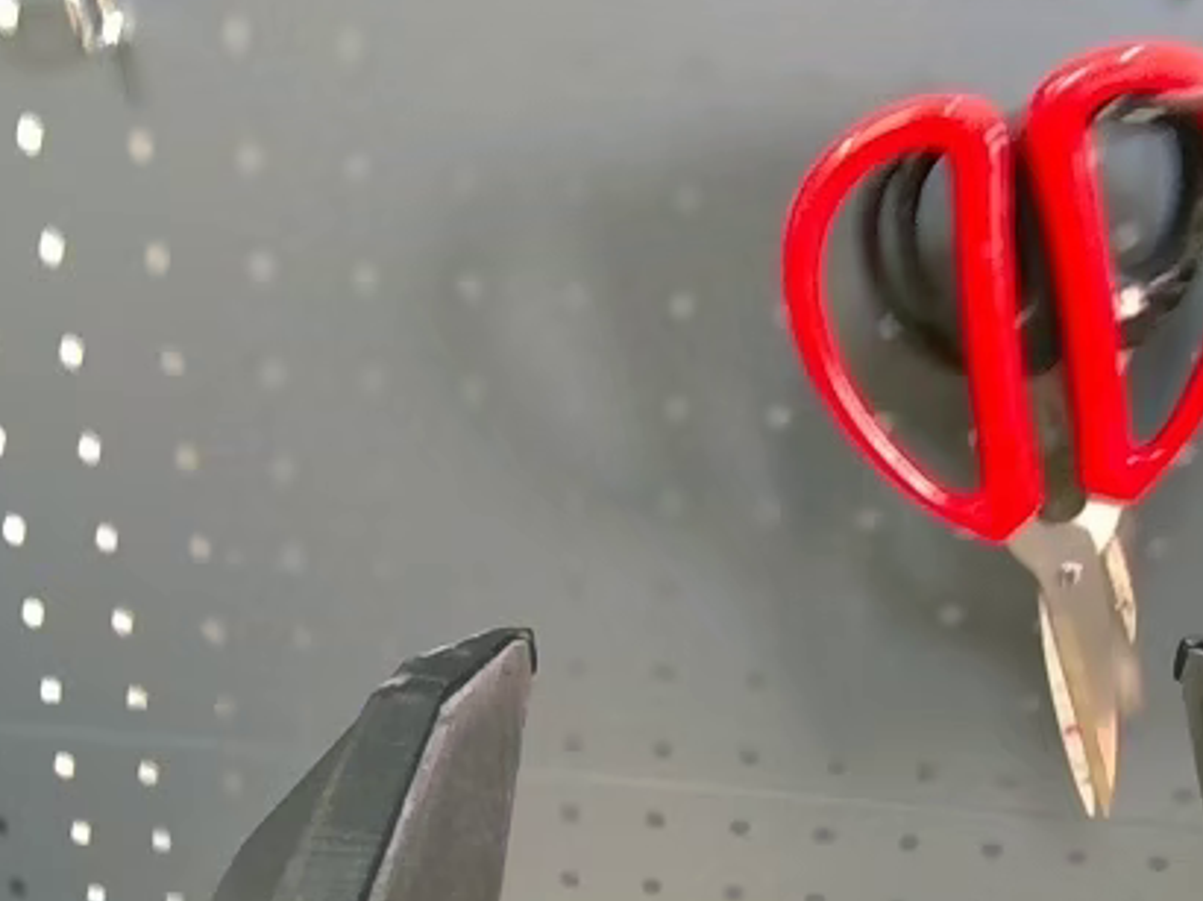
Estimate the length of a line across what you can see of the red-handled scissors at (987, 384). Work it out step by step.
True size ~ 8.4 cm
Edge pixels: (793, 328), (1188, 442)
Apparent size = sqrt((1188 - 793)**2 + (442 - 328)**2) = 411 px
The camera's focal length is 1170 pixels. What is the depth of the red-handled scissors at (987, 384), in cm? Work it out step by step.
Depth = focal length * true size / apparent size = 1170 * 8.4 / 411 = 23.9 cm
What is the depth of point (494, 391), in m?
0.273
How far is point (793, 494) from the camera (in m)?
0.281
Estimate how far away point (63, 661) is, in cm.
30.8
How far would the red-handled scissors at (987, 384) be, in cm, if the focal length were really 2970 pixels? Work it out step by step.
Depth = focal length * true size / apparent size = 2970 * 8.4 / 411 = 60.7 cm
